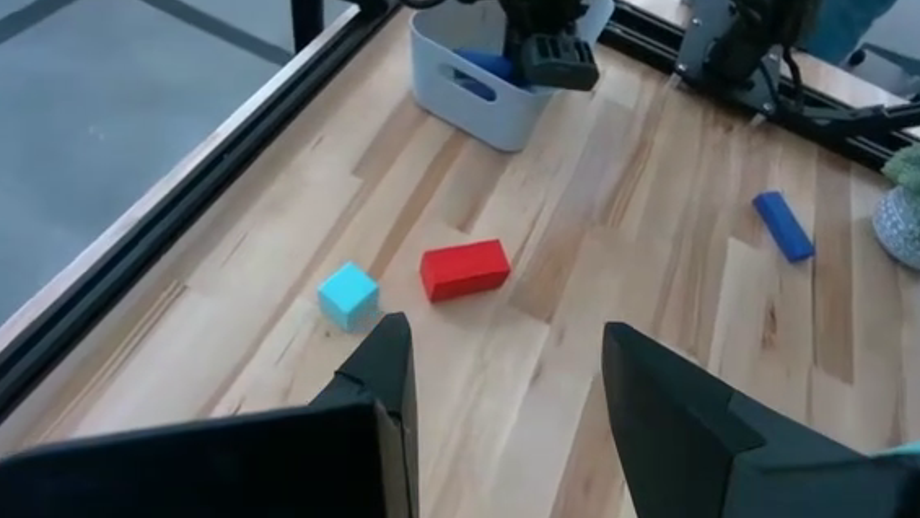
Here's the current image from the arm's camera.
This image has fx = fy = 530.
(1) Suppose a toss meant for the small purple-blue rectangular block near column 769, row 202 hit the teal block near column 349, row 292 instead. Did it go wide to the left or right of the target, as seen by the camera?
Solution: Left
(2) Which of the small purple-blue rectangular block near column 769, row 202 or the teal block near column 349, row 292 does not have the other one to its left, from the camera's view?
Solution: The teal block
